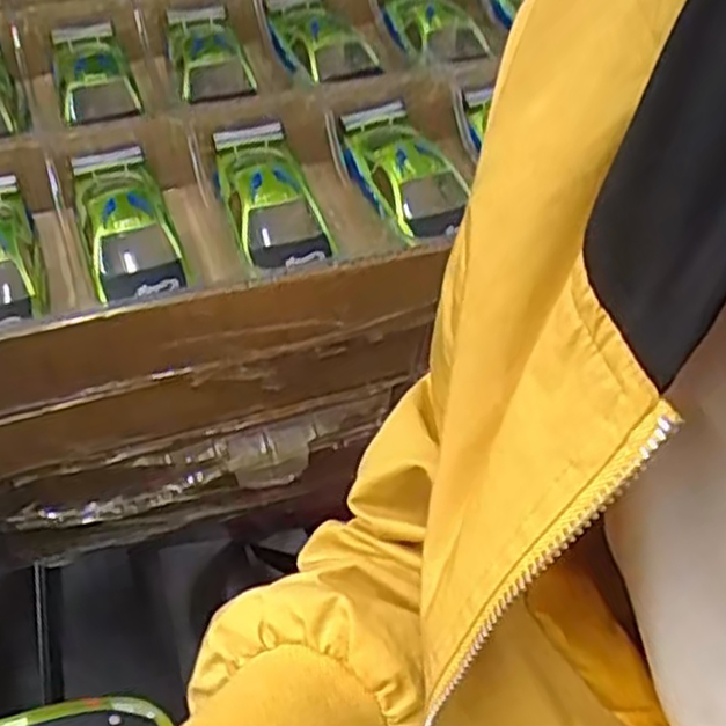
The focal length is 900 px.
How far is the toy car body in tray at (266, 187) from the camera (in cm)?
49.6
